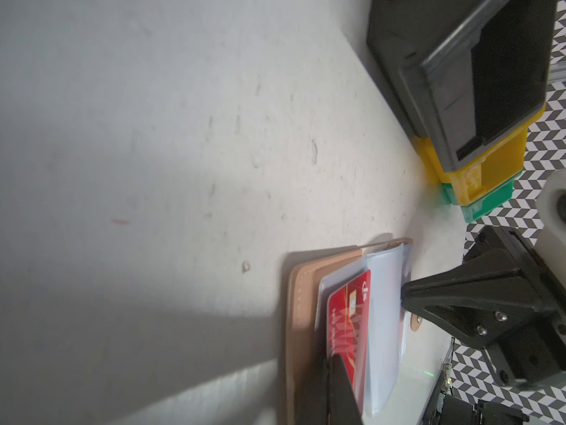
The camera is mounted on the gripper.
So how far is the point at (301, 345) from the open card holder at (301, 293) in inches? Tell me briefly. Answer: roughly 0.8 inches
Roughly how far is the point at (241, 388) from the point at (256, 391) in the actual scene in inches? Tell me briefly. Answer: approx 0.3 inches
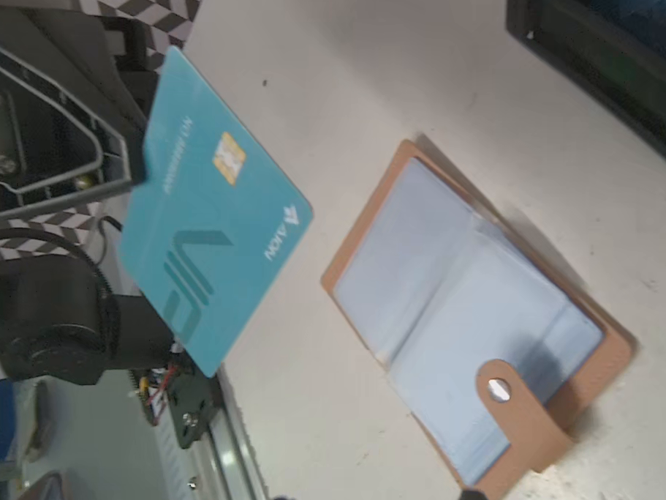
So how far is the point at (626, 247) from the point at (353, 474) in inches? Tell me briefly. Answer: roughly 7.1 inches
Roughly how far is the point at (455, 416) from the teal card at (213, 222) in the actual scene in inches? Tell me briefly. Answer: approx 5.9 inches
